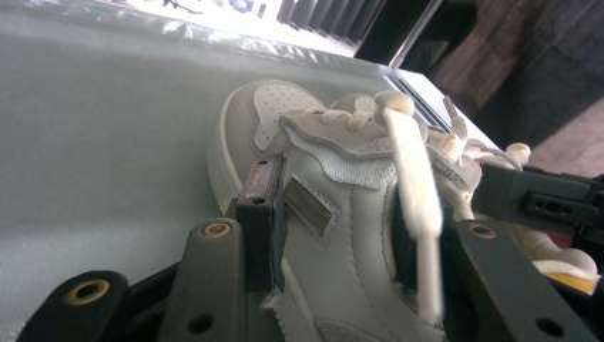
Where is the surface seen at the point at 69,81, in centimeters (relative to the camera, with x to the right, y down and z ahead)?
(-13.0, -5.0, 17.0)

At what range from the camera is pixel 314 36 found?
79.94 inches

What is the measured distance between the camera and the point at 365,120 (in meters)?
0.096

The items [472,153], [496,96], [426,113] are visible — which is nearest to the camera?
[472,153]

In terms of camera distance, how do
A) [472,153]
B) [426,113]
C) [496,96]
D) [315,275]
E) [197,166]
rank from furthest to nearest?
[496,96] > [426,113] > [197,166] > [472,153] > [315,275]

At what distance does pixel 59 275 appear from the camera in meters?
0.108

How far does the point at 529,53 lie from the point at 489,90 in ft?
0.550

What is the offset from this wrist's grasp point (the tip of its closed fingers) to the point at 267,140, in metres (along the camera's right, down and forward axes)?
(-0.023, -0.019, 0.006)

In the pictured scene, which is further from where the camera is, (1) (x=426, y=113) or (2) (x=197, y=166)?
(1) (x=426, y=113)

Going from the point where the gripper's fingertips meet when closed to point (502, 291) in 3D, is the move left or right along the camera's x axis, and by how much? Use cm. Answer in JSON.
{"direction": "right", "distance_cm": 2.3}

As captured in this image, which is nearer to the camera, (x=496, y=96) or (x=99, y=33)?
(x=99, y=33)

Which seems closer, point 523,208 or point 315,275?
point 315,275

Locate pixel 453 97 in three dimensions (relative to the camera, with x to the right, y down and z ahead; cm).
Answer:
(64.0, -31.2, 130.2)

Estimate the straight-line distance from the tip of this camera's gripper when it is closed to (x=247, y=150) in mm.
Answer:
36

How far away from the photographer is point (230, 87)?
0.764 ft

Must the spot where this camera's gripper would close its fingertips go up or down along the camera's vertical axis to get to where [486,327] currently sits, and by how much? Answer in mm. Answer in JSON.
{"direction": "down", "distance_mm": 18}

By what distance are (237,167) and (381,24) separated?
1.290 meters

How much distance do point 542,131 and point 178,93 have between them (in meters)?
1.243

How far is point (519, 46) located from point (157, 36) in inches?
50.00

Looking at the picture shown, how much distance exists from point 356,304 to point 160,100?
169mm

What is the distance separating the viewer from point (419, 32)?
0.387m

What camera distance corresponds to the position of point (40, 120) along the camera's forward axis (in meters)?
0.147

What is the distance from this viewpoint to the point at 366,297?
8.3cm

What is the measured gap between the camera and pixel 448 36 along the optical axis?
4.329ft

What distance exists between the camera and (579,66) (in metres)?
0.968

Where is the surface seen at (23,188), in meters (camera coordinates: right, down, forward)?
(-0.112, 0.007, 0.123)

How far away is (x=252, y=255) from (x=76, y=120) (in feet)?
0.450
